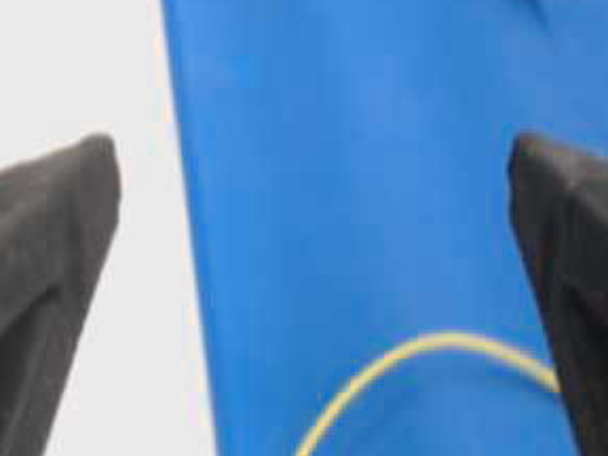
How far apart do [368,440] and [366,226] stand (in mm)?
70

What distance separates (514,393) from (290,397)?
64 mm

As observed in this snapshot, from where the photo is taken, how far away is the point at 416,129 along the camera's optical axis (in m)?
0.436

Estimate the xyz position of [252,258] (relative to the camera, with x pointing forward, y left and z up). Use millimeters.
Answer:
(412, 16, -9)

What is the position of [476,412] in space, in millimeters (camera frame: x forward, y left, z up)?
(385, -49, -52)

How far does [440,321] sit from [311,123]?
0.082 meters

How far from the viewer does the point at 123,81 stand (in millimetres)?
439

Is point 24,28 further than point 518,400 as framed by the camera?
Yes

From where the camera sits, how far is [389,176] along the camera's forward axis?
16.82 inches

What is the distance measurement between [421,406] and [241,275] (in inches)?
2.63

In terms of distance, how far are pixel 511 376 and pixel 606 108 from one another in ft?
0.335

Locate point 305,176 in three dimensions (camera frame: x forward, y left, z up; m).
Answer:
(0.428, 0.000, 0.016)

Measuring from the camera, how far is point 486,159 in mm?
429

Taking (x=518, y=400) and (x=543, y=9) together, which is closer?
(x=518, y=400)

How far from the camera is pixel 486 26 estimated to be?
0.457m

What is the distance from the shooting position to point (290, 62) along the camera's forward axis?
45.1 centimetres

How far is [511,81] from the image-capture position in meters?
0.445

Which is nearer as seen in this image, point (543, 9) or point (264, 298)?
point (264, 298)

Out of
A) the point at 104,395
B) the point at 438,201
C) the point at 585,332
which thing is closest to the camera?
the point at 585,332

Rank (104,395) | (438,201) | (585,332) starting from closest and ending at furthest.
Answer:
(585,332) → (104,395) → (438,201)

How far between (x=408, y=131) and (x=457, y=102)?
2.0 centimetres

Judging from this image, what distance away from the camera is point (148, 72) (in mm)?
442

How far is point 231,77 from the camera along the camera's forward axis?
1.469 feet
